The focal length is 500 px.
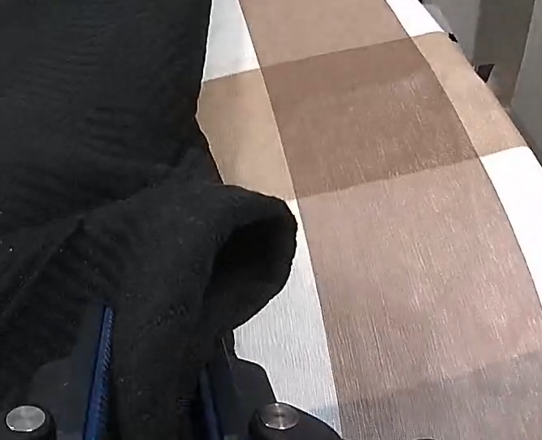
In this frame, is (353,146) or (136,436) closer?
(136,436)

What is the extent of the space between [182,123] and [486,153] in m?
0.113

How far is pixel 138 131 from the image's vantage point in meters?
0.167

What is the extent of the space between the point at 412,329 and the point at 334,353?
0.024 m

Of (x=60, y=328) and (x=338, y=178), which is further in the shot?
(x=338, y=178)

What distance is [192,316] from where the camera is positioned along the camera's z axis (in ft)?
0.329

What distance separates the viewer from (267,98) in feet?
0.645

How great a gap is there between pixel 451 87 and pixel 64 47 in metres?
0.172

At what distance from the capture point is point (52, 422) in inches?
2.79

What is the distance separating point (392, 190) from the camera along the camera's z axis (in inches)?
6.57

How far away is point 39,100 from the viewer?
0.186m

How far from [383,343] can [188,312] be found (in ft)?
0.219

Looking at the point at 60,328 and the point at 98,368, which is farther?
the point at 60,328

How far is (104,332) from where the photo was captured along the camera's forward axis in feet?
0.322

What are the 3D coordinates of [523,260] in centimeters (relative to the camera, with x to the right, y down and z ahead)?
(8.4, 1.3, 14.7)

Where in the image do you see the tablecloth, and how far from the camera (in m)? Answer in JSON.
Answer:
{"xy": [368, 131], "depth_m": 0.182}

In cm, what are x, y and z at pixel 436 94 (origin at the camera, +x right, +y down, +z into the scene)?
(6.8, -4.8, 18.7)

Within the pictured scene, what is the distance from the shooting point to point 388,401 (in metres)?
0.132
